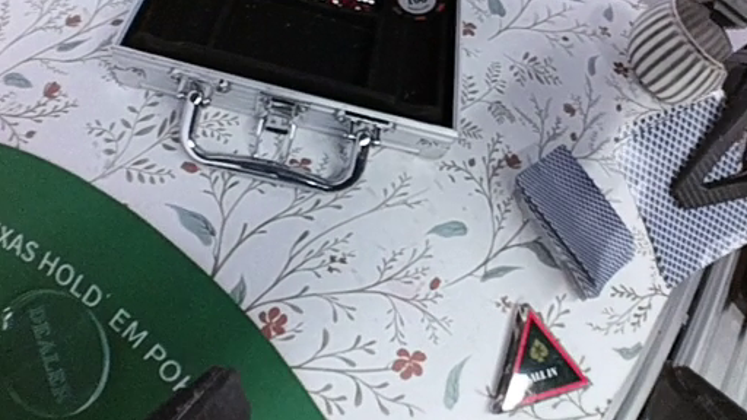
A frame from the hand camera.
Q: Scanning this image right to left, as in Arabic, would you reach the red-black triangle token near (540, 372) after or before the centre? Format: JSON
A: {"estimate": "before"}
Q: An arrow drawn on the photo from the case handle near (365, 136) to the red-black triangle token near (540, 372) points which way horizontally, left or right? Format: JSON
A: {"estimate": "right"}
